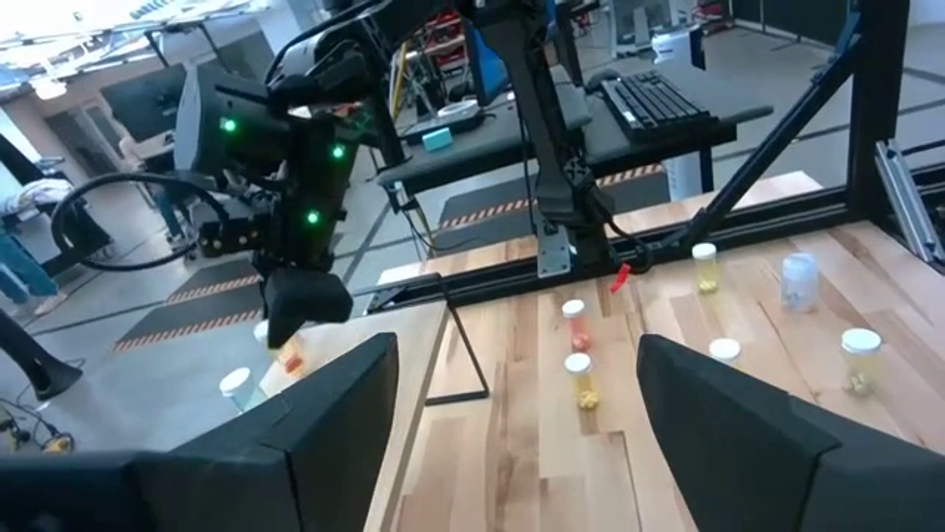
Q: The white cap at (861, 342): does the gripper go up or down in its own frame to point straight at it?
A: down
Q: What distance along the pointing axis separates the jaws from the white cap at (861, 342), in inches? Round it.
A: roughly 10 inches
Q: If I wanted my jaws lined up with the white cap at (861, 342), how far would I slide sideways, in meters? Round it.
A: right: 0.32 meters
